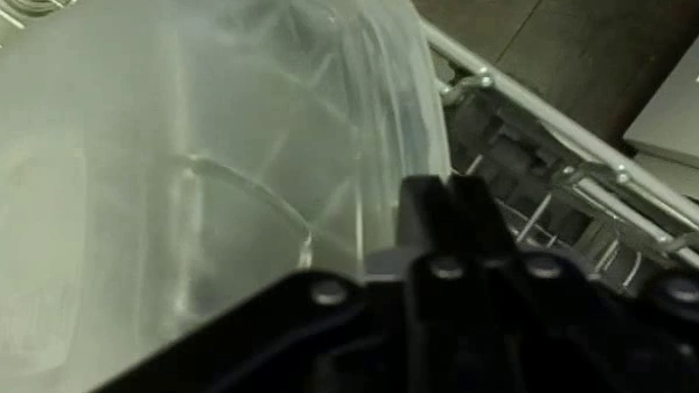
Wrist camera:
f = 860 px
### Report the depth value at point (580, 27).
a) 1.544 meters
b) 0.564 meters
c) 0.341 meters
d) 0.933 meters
d

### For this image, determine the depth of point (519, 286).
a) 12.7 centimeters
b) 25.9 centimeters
a

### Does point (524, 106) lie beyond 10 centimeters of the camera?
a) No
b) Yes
b

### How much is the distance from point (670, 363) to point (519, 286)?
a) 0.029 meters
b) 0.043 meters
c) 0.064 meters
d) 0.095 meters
a

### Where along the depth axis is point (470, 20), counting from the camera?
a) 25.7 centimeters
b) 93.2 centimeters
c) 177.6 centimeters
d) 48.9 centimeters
b

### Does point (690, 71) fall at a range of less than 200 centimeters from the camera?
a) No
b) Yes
b

